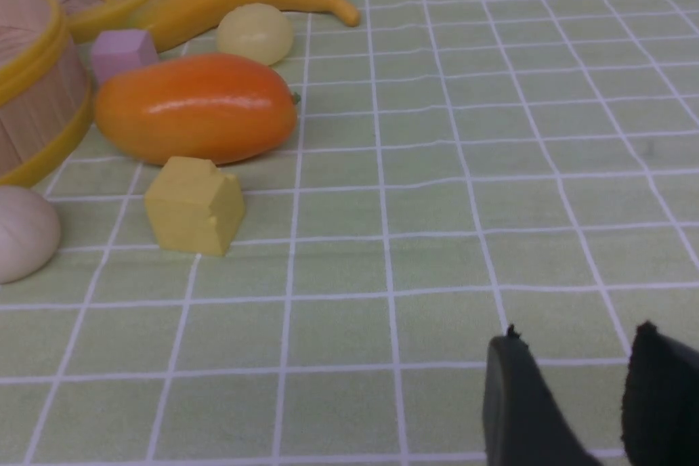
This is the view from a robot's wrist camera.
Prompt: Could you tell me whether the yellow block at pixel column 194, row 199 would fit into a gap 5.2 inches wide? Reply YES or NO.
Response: YES

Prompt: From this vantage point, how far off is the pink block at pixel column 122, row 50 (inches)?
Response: around 16 inches

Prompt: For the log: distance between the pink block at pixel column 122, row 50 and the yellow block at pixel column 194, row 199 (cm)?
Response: around 17 centimetres

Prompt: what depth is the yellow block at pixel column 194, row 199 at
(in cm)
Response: around 30 centimetres

